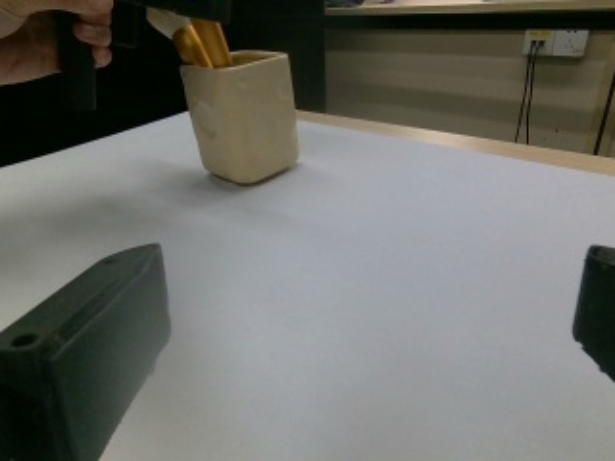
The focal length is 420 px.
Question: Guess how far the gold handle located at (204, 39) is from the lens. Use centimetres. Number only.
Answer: 38

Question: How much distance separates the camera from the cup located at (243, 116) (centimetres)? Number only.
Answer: 36

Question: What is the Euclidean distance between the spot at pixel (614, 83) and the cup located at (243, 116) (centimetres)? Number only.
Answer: 129

